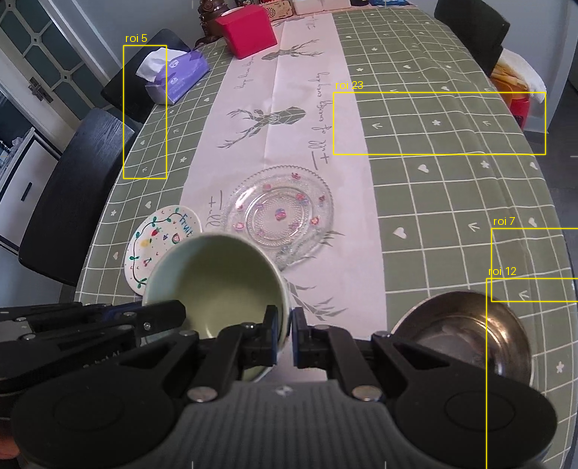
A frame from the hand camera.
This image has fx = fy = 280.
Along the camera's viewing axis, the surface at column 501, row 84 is twenty-four inches out.
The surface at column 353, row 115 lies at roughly seventeen inches from the camera.
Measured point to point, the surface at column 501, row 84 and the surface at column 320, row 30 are twenty-four inches apart.
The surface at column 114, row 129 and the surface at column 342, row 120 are twenty-one inches apart.
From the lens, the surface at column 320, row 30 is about twenty-five inches away.
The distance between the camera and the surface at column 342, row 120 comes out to seventeen inches.
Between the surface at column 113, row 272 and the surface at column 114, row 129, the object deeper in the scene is the surface at column 114, row 129.
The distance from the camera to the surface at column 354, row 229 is thirteen inches.
